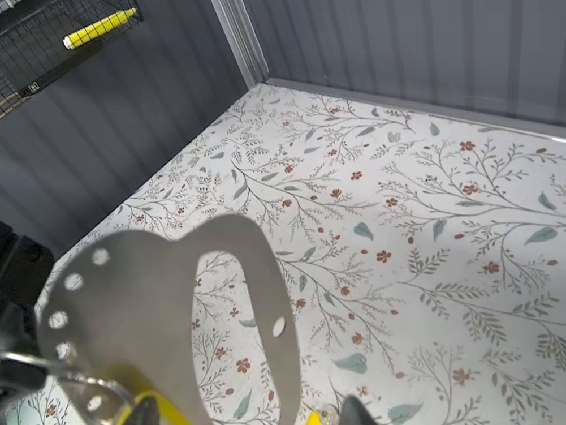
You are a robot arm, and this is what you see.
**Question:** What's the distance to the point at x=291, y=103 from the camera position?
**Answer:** 76.6 cm

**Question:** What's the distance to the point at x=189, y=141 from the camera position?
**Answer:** 86.6 cm

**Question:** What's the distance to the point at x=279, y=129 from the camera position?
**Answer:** 71.9 cm

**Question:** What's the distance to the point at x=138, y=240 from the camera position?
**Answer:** 10.8 cm

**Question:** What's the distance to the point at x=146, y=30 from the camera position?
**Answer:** 72.4 cm

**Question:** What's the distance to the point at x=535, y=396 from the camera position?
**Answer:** 33.3 cm

